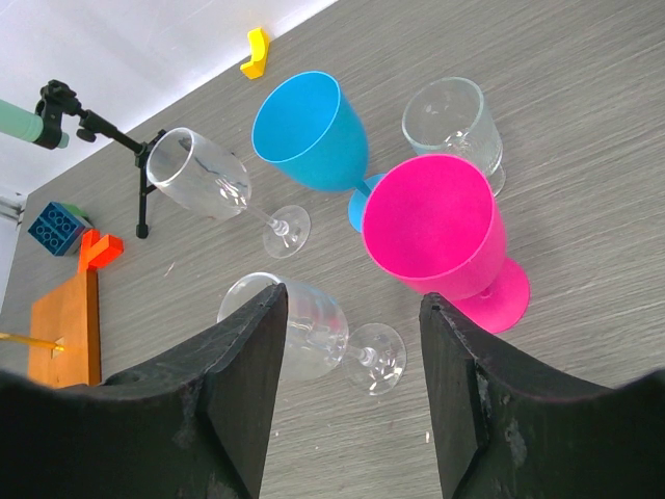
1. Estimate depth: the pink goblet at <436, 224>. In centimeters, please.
32.5 cm
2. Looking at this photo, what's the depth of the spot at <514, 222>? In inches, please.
15.9 in
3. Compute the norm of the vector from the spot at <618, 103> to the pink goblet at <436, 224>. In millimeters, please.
228 mm
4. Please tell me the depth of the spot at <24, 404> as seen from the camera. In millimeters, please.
39 mm
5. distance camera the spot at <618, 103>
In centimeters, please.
39.2 cm
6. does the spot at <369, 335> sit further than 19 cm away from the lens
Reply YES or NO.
YES
